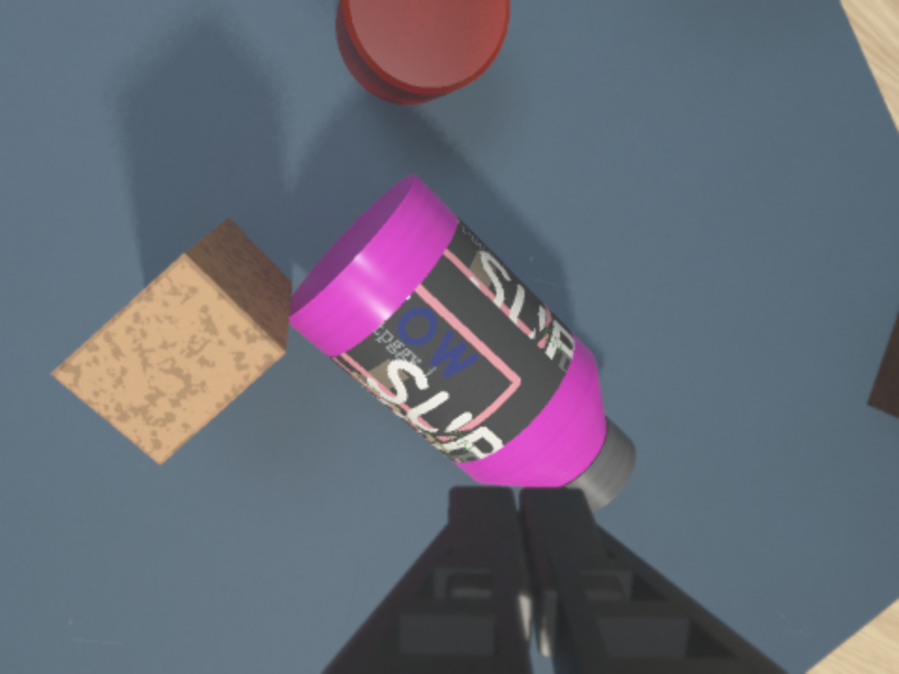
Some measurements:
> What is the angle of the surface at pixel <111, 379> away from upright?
90°
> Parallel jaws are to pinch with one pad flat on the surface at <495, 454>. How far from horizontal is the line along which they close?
59°
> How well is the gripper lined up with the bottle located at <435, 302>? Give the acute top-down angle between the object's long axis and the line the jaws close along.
44°
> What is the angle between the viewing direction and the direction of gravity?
19°
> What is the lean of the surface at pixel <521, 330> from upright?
53°
